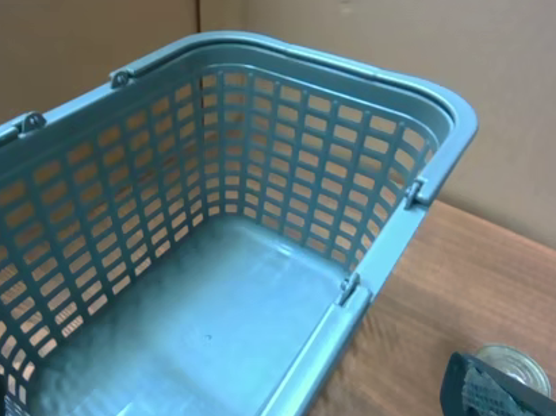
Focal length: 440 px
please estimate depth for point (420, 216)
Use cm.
around 29.1 cm
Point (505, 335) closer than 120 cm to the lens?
yes
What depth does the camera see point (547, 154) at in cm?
around 64.3 cm
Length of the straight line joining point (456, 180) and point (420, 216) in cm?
around 48.6 cm
